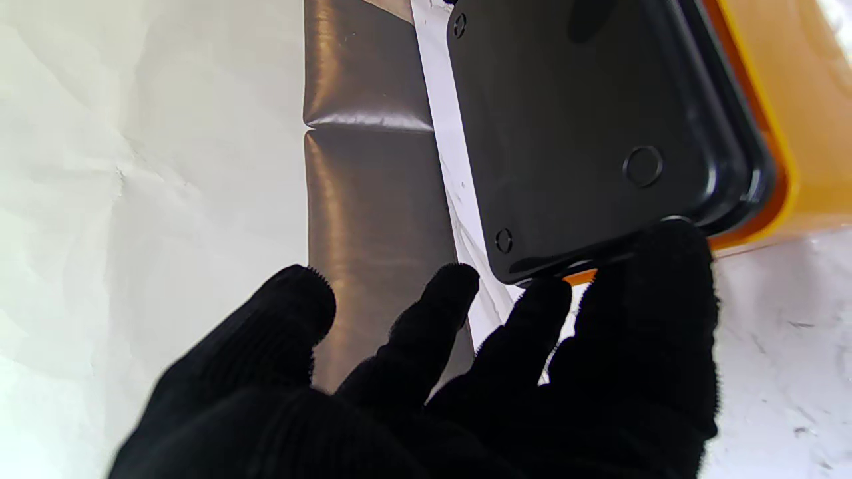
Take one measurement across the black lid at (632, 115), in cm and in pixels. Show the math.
Actual size ≈ 10.4 cm
Edges: (467, 145), (739, 96)
Size in the image = √((739 − 467)² + (145 − 96)²) = 276 px
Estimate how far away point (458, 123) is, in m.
0.44
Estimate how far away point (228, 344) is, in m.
0.07
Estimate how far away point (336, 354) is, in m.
0.40
